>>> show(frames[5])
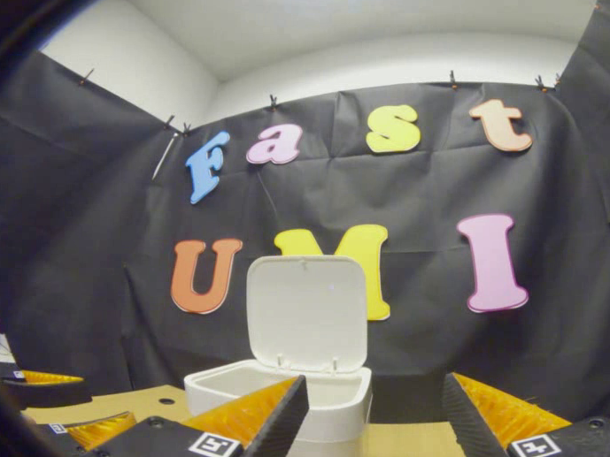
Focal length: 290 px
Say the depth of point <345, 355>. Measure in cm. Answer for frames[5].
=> 37.7 cm
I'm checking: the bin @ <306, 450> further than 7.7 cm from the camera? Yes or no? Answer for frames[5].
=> yes
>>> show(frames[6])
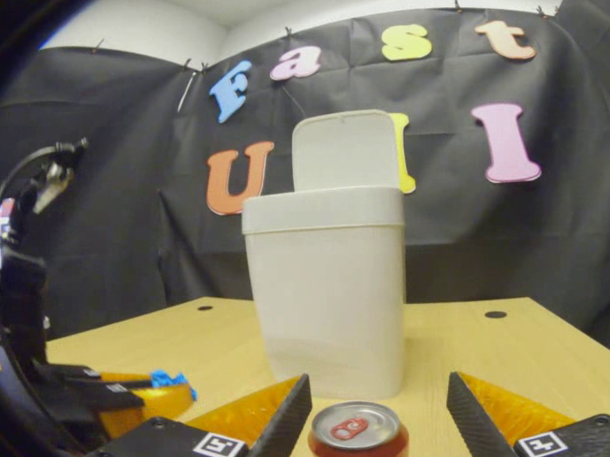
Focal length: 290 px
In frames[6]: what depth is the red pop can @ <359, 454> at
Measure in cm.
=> 11.1 cm
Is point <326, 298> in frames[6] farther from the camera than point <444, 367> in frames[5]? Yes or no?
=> no
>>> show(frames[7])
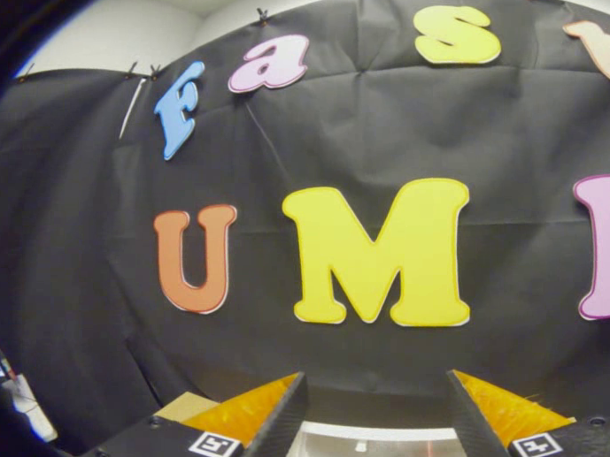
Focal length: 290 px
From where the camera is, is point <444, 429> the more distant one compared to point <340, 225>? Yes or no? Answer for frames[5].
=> no
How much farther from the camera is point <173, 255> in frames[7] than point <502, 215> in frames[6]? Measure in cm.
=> 11.1 cm
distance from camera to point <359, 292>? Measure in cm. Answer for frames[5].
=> 39.8 cm
